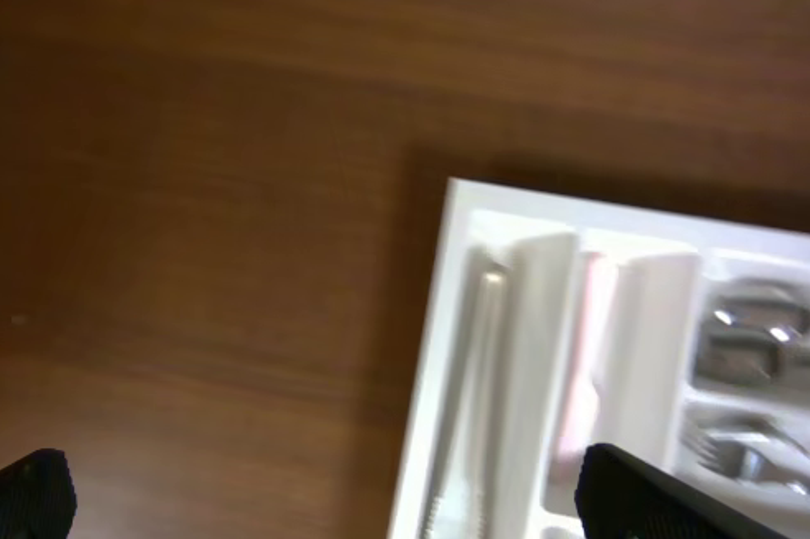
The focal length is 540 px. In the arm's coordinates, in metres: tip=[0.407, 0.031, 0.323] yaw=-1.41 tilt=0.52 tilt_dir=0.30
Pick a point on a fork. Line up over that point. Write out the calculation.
Fork: pixel (729, 457)
Going straight down, the gripper lands at: (361, 353)
Gap right in the picture ≈ 0.276 m
Gap up in the picture ≈ -0.072 m
Picture right, in the arm's axes = (cos(yaw), sin(yaw)) = (cos(-1.41), sin(-1.41)) = (0.160, -0.987)
Picture up, in the arm's axes = (-sin(yaw), cos(yaw)) = (0.987, 0.160)
Move = gap right × picture right + gap up × picture up = 0.276 × (0.160, -0.987) + (-0.072) × (0.987, 0.160) = (-0.027, -0.284) m
Goal = tip + move = (0.407, 0.031) + (-0.027, -0.284) = (0.380, -0.253) m
Length of the move = √((-0.027)² + (-0.284)²) = 0.285 m
Lined up before moving (within 0.02 m)? 0.285 ≥ 0.02, so no
